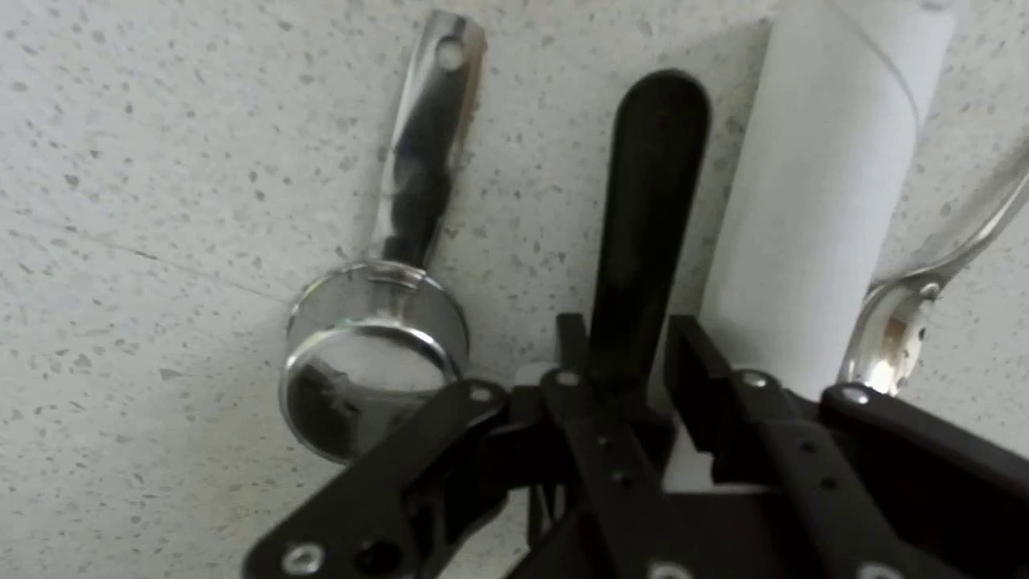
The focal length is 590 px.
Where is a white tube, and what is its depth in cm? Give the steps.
Position in the image: (811, 194)
Endpoints: (740, 155), (896, 204)
Apparent size = sqrt((896 - 740)^2 + (204 - 155)^2) = 164 px
Real size: about 4.2 cm
Distance = focal length * real size / apparent size = 590 * 4.2 / 164 = 15.1 cm
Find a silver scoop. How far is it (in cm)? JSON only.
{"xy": [375, 358], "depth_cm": 14.7}
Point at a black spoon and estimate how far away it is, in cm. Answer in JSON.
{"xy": [655, 194], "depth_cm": 16.0}
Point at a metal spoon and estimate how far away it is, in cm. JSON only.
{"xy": [891, 330], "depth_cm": 20.4}
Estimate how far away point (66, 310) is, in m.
0.16
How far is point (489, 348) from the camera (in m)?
0.19
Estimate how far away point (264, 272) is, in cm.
16.7
